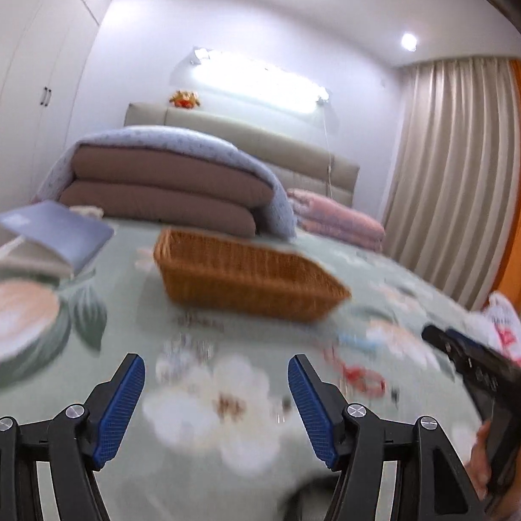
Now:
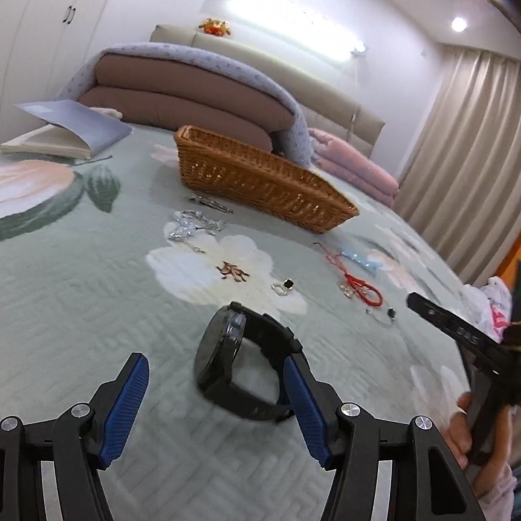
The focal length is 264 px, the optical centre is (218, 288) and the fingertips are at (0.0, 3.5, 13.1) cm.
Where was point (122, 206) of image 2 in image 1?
[111, 342]
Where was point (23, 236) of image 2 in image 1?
[19, 390]
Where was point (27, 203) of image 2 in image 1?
[17, 344]
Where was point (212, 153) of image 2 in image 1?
[195, 273]
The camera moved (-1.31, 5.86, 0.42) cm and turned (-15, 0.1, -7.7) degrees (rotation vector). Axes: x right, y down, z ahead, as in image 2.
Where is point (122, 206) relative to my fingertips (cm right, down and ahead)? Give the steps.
Match in image 1: (111, 342)
Lens distortion: too large to triangulate
Depth by eye ~ 24.5 cm
Right of the camera ~ -9.8 cm
Down from the camera ~ -8.3 cm
From the fingertips = (right, down, depth) - fingertips = (-9.8, -8.3, 24.5) - (0.0, 3.5, 13.1) = (-9.8, -11.8, 11.4) cm
If I closed now, would that point be between the fingertips? no
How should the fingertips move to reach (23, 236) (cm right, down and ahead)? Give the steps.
Match in image 1: (19, 390)
Lens distortion: too large to triangulate
Depth by eye ~ 16.6 cm
Right of the camera ~ -15.7 cm
Down from the camera ~ -4.2 cm
From the fingertips = (right, down, depth) - fingertips = (-15.7, -4.2, 16.6) - (0.0, 3.5, 13.1) = (-15.7, -7.7, 3.5) cm
If I closed now, would that point be between the fingertips? no
